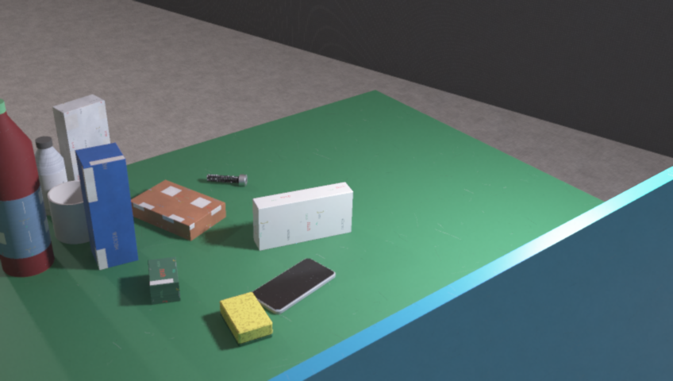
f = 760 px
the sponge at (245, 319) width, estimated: 0.06 m
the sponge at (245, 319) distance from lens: 1.20 m
